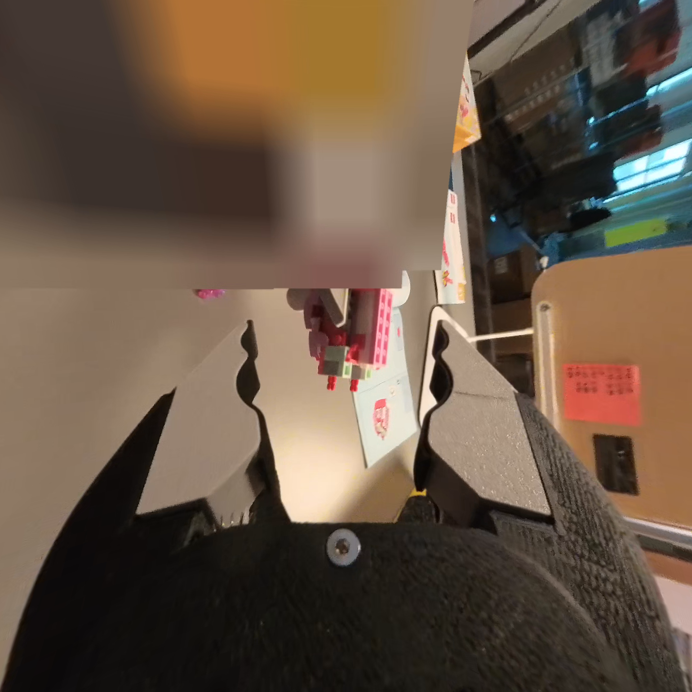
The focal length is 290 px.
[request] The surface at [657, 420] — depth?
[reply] 1.2 feet
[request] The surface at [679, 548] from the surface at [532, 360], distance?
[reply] 6.6 feet
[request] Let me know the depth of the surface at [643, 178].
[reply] 14.5 feet
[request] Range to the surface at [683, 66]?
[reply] 10.9 feet
